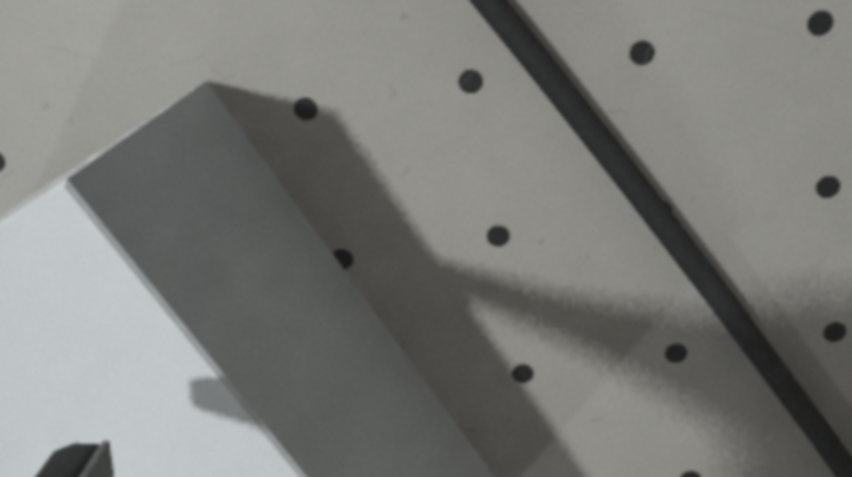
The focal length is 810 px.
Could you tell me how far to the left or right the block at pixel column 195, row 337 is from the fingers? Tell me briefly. For the block at pixel column 195, row 337: 45 mm left.
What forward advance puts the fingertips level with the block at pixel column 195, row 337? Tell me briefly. 19 mm from the fingertips.
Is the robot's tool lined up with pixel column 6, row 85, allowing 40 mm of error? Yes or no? No.
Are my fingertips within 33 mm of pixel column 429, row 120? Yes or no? No.
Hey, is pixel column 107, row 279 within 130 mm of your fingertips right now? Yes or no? Yes.
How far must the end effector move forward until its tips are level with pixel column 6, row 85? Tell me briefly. 78 mm along the approach axis.
